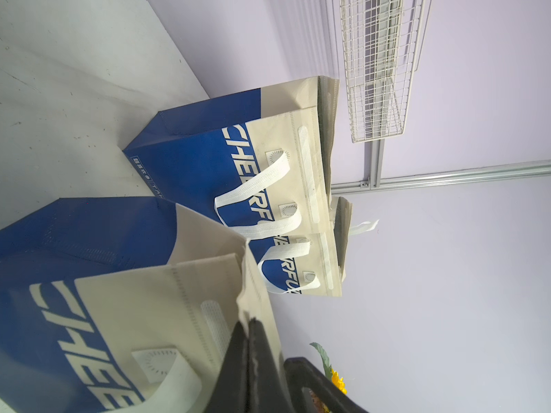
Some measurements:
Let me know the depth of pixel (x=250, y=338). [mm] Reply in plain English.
The distance between the lens and pixel (x=250, y=338) is 82 mm.

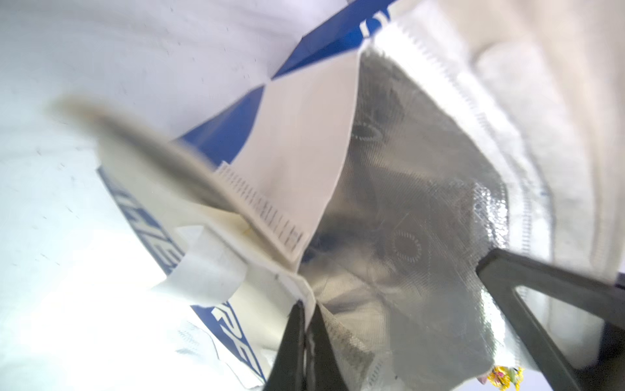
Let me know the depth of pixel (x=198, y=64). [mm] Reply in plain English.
The distance between the lens and pixel (x=198, y=64) is 280 mm.

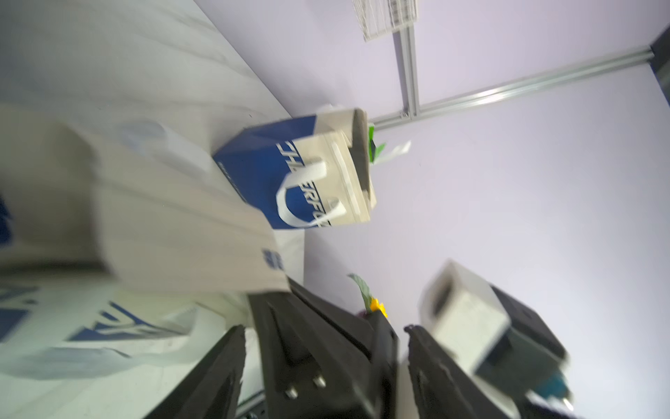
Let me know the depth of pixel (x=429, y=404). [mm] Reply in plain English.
The distance between the lens and pixel (x=429, y=404) is 80 mm.

